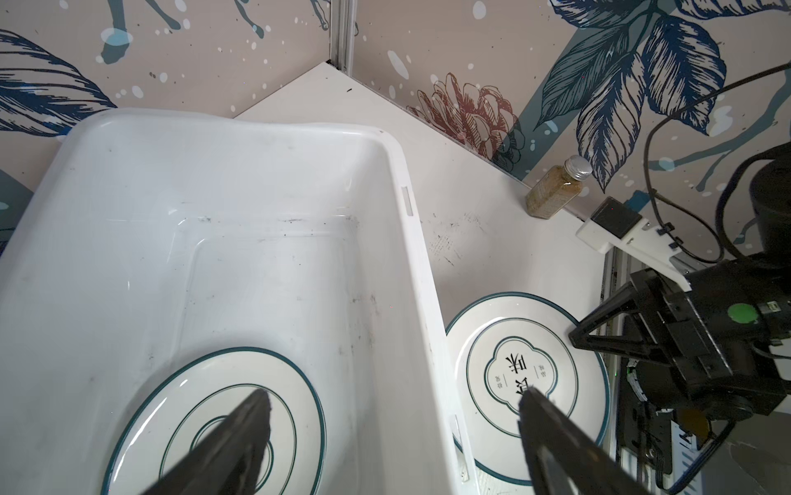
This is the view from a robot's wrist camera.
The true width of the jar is 60 millimetres.
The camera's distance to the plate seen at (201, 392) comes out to 283 millimetres.
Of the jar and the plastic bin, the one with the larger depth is the jar.
